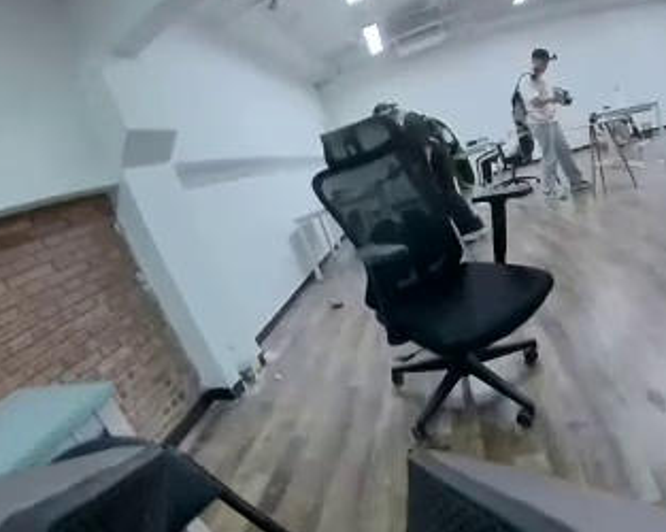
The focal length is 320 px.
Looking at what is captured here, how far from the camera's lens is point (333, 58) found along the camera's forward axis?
19.157 feet

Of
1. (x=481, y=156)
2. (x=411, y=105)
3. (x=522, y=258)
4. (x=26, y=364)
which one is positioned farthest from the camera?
(x=411, y=105)

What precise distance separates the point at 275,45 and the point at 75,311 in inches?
187.76

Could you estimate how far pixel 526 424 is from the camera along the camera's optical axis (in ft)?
3.299

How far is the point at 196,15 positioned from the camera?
2673 millimetres

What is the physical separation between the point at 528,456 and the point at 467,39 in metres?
6.590

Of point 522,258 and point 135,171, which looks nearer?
point 135,171

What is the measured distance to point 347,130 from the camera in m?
1.335

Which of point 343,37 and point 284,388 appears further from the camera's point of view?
point 343,37

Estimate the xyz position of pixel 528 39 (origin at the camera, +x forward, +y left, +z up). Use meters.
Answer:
(4.891, -3.610, 4.052)

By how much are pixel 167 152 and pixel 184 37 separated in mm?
1680

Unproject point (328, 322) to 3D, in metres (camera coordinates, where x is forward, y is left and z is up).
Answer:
(2.517, 0.028, -0.444)

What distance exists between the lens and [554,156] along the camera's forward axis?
3.344m

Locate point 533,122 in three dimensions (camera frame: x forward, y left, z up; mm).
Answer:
(3311, -2273, 1617)

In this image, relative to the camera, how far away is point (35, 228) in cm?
111.2

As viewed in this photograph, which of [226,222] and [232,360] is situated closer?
[232,360]

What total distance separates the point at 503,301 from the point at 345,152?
821 millimetres

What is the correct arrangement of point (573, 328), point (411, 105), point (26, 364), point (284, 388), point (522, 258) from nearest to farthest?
point (26, 364) < point (573, 328) < point (284, 388) < point (522, 258) < point (411, 105)

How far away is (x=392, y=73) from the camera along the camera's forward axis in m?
5.733

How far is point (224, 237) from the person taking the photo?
99.34 inches

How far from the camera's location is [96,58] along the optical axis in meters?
1.287

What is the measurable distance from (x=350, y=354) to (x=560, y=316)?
1.190 metres

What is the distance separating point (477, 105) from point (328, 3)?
3.152 m
